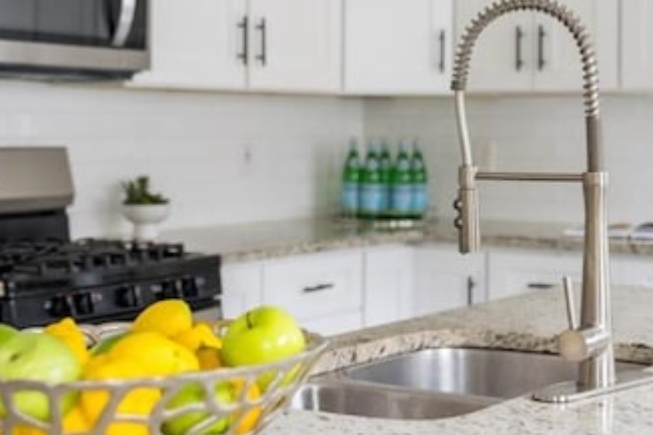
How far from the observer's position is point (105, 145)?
408cm

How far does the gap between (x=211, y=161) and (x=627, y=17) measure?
1.50 m

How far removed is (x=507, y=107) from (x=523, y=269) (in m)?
0.89

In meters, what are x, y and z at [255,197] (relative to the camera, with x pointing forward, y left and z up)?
(4.72, 0.26, 0.07)

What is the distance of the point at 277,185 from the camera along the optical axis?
4.82 meters

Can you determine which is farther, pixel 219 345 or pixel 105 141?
pixel 105 141

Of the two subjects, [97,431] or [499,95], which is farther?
[499,95]

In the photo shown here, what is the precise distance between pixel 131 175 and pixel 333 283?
29.4 inches

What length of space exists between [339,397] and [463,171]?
418 mm

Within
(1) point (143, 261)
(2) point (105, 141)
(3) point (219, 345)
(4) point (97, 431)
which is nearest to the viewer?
(4) point (97, 431)

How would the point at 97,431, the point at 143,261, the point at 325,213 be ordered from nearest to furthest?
the point at 97,431, the point at 143,261, the point at 325,213

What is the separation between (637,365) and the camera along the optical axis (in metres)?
2.05

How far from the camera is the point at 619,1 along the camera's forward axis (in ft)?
13.9

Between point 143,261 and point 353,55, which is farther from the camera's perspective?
point 353,55

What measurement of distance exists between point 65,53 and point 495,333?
1.67m

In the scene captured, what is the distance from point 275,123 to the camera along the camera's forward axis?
189 inches

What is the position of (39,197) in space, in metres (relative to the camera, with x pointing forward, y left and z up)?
(3.77, 0.84, 0.06)

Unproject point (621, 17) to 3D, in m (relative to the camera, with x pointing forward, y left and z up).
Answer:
(4.23, -0.98, 0.66)

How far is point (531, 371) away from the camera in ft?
6.98

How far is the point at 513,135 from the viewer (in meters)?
4.86

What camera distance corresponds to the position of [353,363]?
2068 millimetres

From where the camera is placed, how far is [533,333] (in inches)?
85.4

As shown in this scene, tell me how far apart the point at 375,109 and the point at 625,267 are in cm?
152
